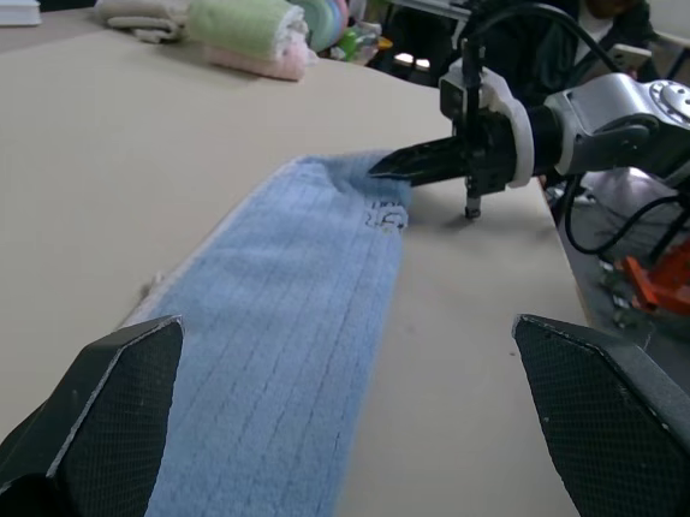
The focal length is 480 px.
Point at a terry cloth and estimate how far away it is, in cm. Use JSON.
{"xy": [253, 29], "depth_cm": 56.2}
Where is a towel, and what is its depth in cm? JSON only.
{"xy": [156, 21], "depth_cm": 63.5}
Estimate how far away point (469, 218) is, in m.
0.39
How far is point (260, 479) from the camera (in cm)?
17.0
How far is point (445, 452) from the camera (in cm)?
20.4
